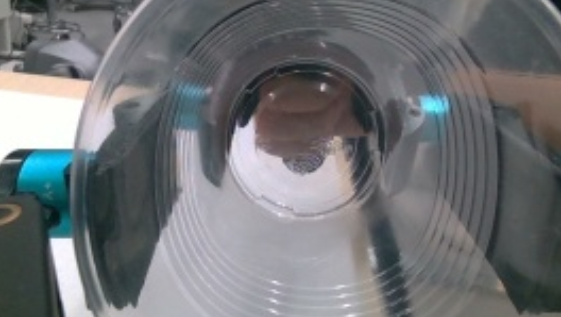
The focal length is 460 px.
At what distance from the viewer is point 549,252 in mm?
80

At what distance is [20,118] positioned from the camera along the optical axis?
45.3 cm

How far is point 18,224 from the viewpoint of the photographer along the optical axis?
0.07 metres

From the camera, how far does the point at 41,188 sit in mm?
87

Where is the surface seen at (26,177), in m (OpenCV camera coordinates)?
(-0.050, 0.004, 0.089)

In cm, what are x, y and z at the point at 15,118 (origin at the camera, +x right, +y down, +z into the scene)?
(-26.7, -4.1, 45.3)

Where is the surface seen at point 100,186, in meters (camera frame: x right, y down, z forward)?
(-0.034, 0.005, 0.086)

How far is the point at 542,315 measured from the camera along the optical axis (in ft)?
0.27

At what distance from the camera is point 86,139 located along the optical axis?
85 mm

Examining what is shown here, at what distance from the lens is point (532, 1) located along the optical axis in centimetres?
7.9

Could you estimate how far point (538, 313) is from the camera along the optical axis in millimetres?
83

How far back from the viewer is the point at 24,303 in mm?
54
